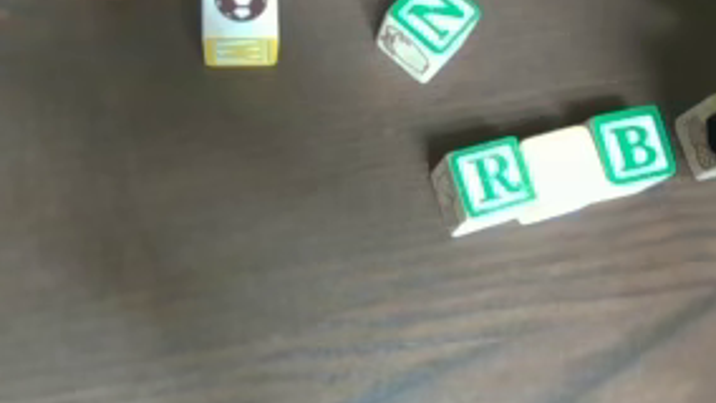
> If I'm looking through this camera, how far away is point x=555, y=56? A rough figure will do.
Approx. 15 inches.
> If I'm looking through this camera, how far away is point x=460, y=114? A rough figure will do.
Approx. 14 inches.
> If I'm looking through this camera, how far away is point x=412, y=129? A rough figure will do.
Approx. 14 inches.
> If I'm looking through this camera, how far away is point x=520, y=278? A rough figure will do.
Approx. 14 inches.
> If I'm looking through this camera, how far away is point x=692, y=23? A rough figure will do.
Approx. 15 inches.
> If I'm looking through this camera, how far away is point x=51, y=268? A rough figure will do.
Approx. 13 inches.
> What's the z-distance of point x=344, y=275 from the camera? A rough figure will do.
Approx. 13 inches.
> what's the real distance point x=51, y=268 to point x=692, y=23
A rough figure will do.
Approx. 12 inches.
